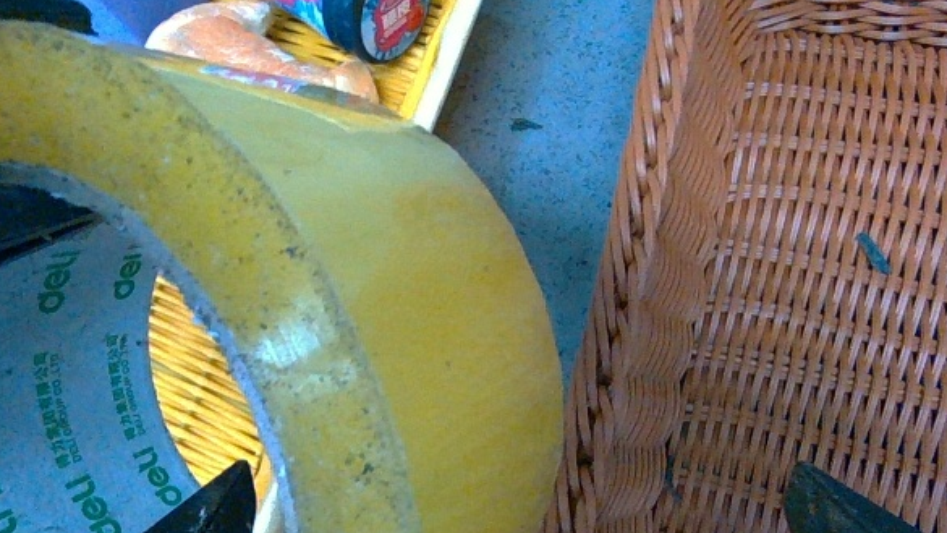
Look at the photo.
<question>Which half, top or bottom, does the brown basket at 803,94 occupy after the frame is given a three-quarter turn clockwise?</question>
<answer>top</answer>
<question>Suppose a robot must pull the brown basket at 803,94, not push it, so it lines up with the image centre. Which side of the brown basket at 803,94 should the gripper hold, left or right?</question>
<answer>left</answer>
